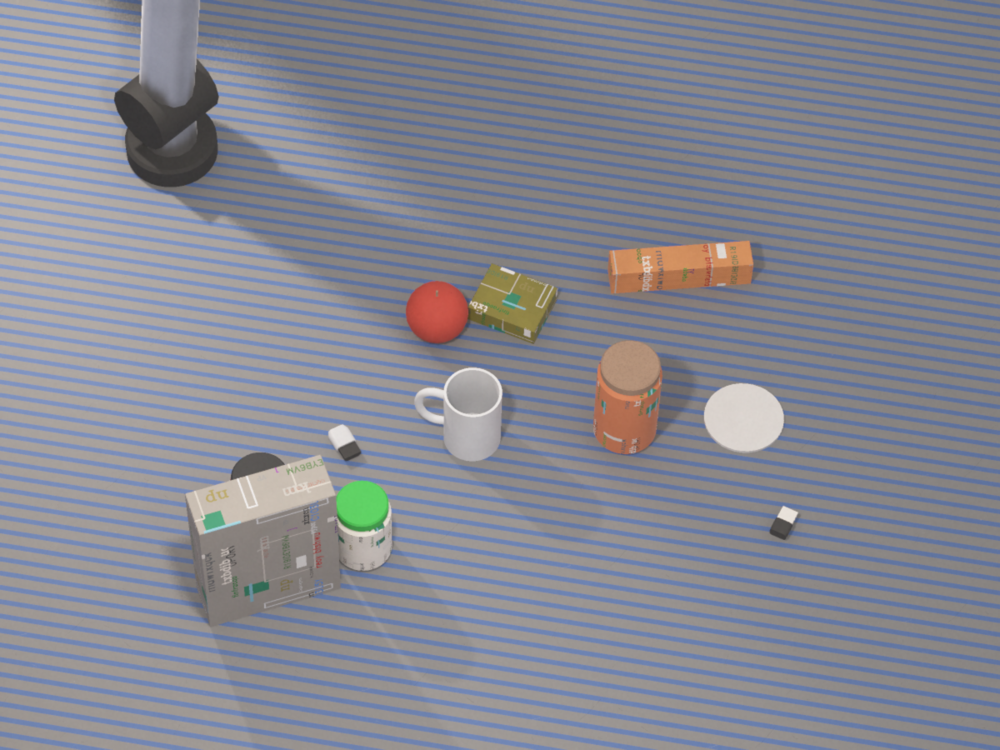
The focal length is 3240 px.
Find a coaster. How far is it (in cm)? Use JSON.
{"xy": [743, 417], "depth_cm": 392.3}
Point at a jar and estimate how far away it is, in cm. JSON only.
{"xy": [627, 397], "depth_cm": 379.0}
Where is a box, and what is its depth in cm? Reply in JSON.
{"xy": [264, 540], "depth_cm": 363.8}
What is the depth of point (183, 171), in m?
4.074
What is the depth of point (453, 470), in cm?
388.1
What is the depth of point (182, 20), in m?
3.828
